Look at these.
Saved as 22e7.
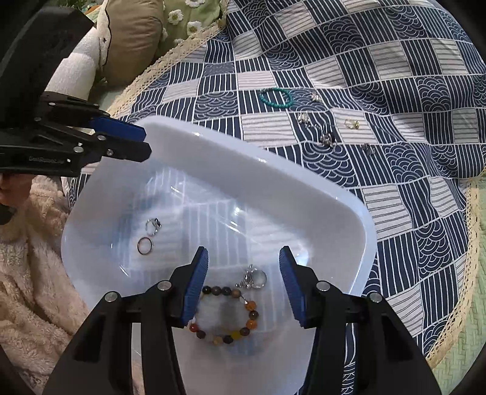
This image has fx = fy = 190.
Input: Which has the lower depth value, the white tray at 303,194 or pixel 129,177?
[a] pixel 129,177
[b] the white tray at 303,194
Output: b
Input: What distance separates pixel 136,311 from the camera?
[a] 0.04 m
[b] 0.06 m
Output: b
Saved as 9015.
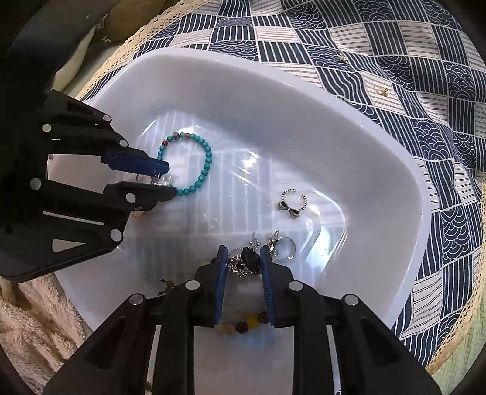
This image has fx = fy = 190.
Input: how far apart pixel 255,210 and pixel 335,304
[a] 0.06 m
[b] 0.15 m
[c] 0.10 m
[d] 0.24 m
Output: c
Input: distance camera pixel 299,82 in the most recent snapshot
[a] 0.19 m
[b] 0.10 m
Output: b
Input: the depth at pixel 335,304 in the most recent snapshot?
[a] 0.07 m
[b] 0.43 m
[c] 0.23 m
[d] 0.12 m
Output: a
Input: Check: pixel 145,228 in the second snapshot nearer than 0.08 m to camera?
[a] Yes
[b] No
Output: b
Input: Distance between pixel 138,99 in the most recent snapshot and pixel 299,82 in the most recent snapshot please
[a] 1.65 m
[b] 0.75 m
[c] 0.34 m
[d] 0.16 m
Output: d
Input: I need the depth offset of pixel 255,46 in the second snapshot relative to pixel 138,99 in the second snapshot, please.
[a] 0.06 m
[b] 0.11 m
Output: a
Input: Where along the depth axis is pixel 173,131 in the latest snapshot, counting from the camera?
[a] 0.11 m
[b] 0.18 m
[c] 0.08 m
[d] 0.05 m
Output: b
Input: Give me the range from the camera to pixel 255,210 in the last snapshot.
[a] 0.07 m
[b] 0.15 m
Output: b
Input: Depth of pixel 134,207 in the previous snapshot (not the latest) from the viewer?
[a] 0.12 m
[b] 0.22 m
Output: b
